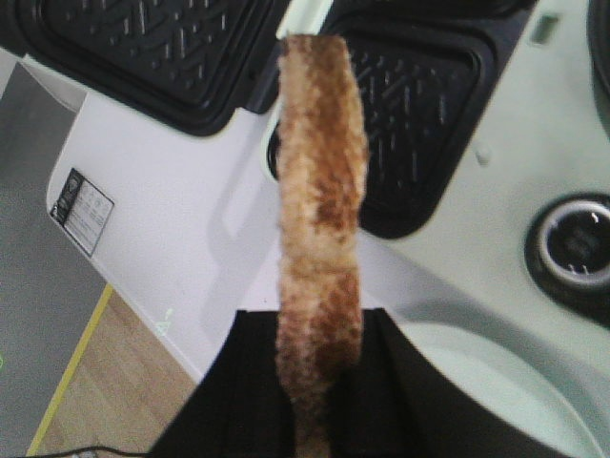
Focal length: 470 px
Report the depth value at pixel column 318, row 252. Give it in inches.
4 inches

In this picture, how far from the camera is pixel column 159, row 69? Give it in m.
0.29 meters

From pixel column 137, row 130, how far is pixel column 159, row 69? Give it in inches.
11 inches

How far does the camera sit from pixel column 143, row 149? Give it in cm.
53 centimeters

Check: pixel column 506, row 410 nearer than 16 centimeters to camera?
No

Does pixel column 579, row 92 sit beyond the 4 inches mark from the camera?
Yes

